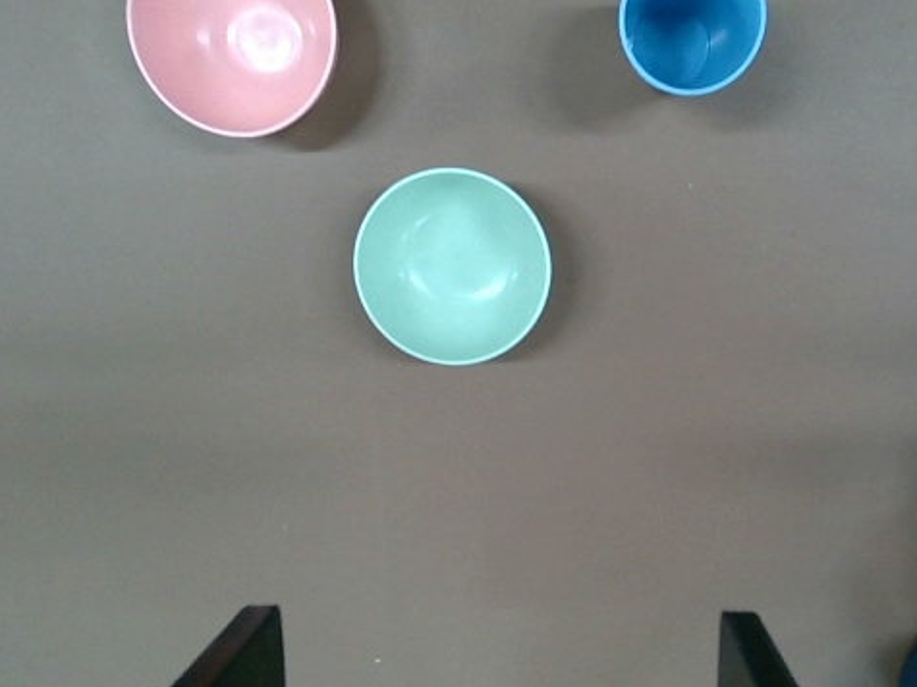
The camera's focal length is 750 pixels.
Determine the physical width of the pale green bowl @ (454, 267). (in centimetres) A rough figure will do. 13 centimetres
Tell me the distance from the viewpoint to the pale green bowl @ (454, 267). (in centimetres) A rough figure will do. 56 centimetres
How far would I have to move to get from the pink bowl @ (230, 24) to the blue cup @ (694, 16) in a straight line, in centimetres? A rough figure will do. 32 centimetres
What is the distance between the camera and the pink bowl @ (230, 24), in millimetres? 516 millimetres
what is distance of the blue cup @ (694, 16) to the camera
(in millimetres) 508 millimetres
